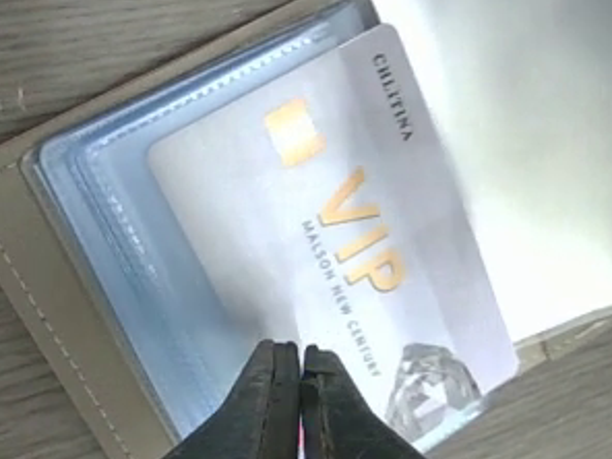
When you look at this photo, can you tell me which of the two, the surface at x=255, y=389 or the surface at x=402, y=195, is positioned farther away from the camera that took it? Answer: I think the surface at x=402, y=195.
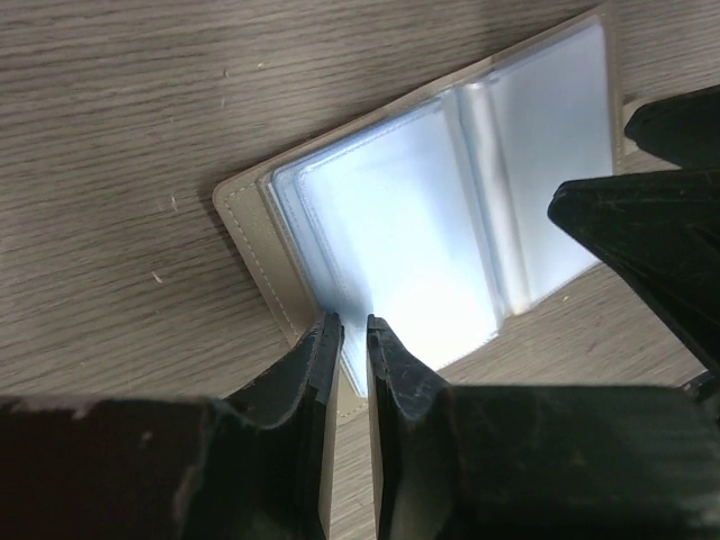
When you look at this photo, can you tell me which of the two, the surface at x=309, y=96 or the surface at x=326, y=308, is positioned farther away from the camera that took it? Answer: I think the surface at x=326, y=308.
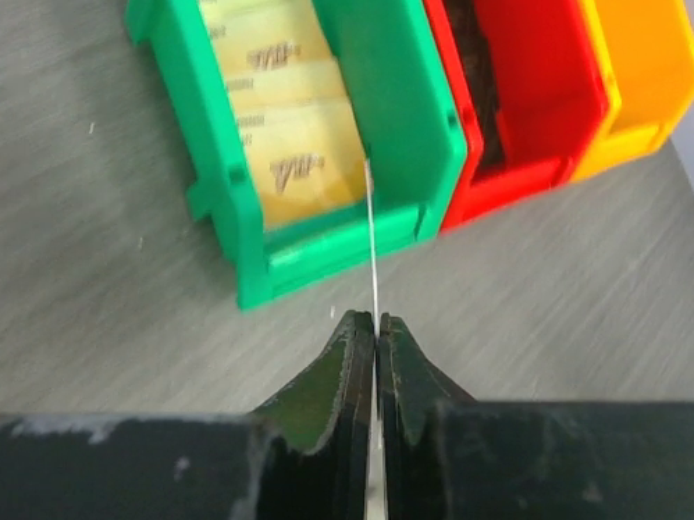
When you look at this photo, can you tell me which of the two, the surface at x=424, y=173 or the surface at x=490, y=235, is positioned farther away from the camera that took it? Answer: I think the surface at x=490, y=235.
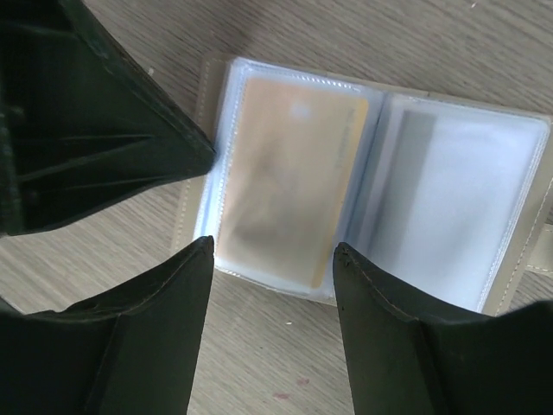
When you look at this photo, can you tell me which of the two, the surface at x=116, y=73 or the surface at x=396, y=213, is positioned farther away from the camera that took it? Answer: I think the surface at x=396, y=213.
